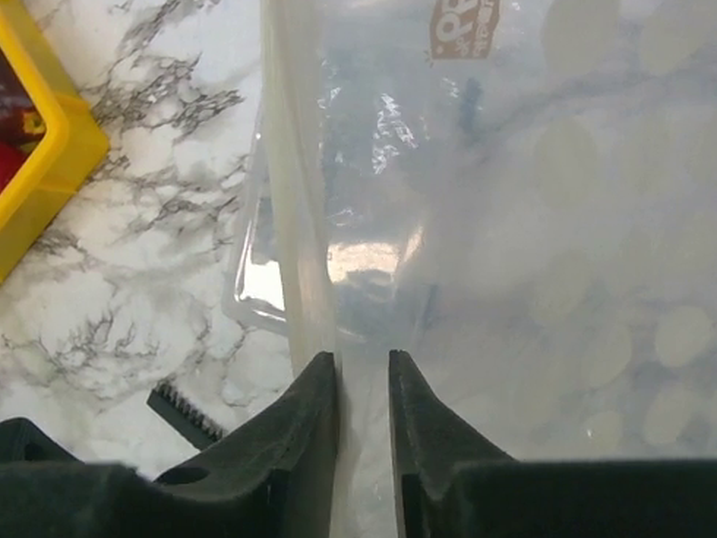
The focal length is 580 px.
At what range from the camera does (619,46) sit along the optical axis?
0.32 meters

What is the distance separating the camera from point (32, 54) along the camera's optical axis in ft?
1.60

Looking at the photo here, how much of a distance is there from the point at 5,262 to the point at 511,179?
1.483 ft

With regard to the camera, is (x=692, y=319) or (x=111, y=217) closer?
(x=692, y=319)

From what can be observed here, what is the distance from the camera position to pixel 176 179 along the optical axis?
0.47 metres

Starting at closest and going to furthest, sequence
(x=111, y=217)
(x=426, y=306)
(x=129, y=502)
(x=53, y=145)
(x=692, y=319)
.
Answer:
(x=129, y=502) → (x=692, y=319) → (x=426, y=306) → (x=53, y=145) → (x=111, y=217)

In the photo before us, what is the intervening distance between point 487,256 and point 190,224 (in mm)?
237

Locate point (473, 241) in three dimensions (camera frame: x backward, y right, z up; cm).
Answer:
(-35.9, 7.2, 1.7)

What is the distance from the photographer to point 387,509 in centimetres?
37.8

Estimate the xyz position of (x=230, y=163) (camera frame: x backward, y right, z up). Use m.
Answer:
(-0.443, -0.097, 0.080)

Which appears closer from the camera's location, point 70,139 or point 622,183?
point 622,183

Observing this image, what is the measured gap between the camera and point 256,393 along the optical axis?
429 mm

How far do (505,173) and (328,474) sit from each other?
27.7 cm

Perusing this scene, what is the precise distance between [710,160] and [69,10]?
52.5 cm

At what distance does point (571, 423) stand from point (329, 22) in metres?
0.31

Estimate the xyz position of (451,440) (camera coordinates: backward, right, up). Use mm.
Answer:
(-87, 14, -26)

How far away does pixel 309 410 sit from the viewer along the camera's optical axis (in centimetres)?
10.3

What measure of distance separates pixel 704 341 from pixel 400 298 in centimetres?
17.8

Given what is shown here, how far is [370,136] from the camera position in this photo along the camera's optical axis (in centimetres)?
38.5

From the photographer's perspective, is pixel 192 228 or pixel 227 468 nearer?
pixel 227 468

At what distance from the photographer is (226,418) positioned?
1.448 ft

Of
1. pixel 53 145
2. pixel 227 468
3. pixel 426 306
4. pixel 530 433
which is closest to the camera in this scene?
pixel 227 468

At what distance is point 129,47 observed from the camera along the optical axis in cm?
49.0
